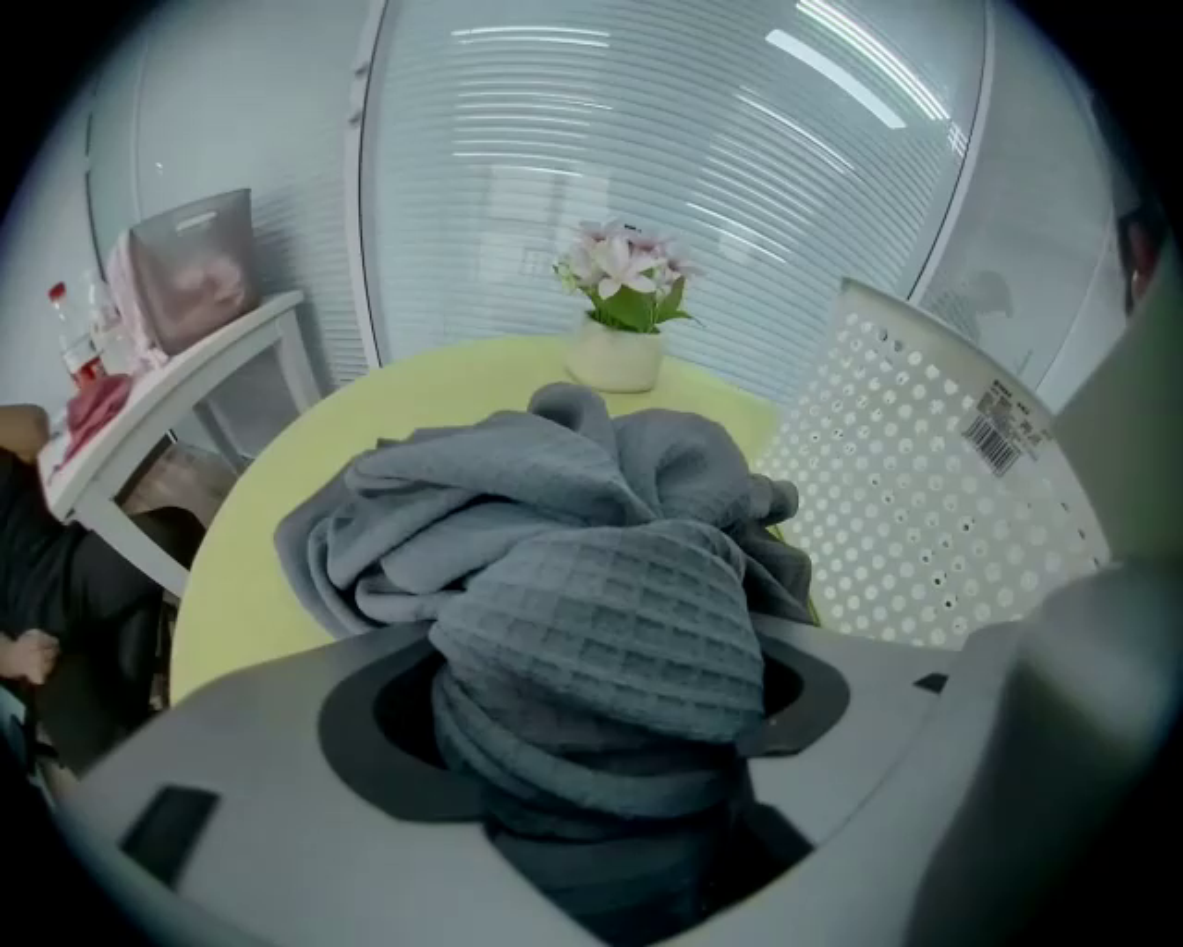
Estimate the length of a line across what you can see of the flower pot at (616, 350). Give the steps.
Actual size ≈ 11.9 cm
Opposite edges: (569, 349), (659, 369)
Size in the image = √((659 − 569)² + (369 − 349)²) = 92 px
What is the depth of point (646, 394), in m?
0.365
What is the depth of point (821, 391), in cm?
19.5
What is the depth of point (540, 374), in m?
0.342
